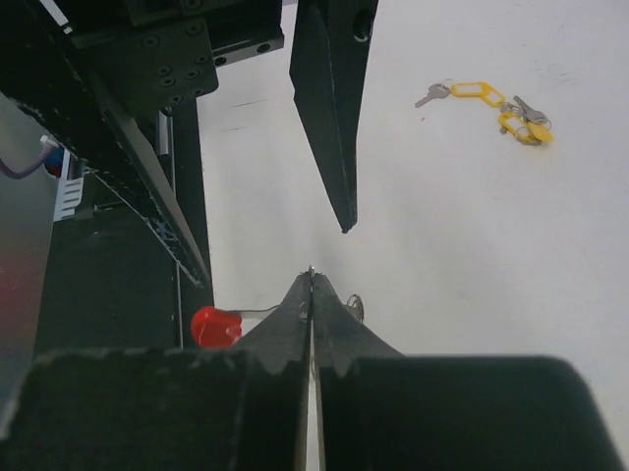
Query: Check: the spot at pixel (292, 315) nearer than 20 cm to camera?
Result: Yes
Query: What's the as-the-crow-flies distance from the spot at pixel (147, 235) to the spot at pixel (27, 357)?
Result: ~15.1 cm
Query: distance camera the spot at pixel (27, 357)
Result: ~34.3 cm
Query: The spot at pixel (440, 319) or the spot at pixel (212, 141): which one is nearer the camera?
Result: The spot at pixel (440, 319)
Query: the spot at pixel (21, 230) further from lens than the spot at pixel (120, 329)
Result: Yes
